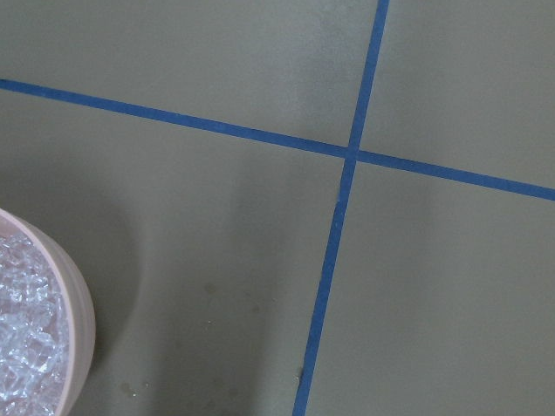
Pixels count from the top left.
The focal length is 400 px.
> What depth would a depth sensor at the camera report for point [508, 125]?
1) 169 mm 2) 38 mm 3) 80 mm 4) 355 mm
4)
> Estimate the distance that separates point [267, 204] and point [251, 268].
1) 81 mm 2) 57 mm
2)
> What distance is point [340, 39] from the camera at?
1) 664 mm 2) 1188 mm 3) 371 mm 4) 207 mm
3)
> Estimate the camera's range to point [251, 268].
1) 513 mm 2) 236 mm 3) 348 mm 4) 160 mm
3)
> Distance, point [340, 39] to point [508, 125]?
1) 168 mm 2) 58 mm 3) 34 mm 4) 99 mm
1)
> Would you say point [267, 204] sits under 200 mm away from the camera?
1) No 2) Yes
1)
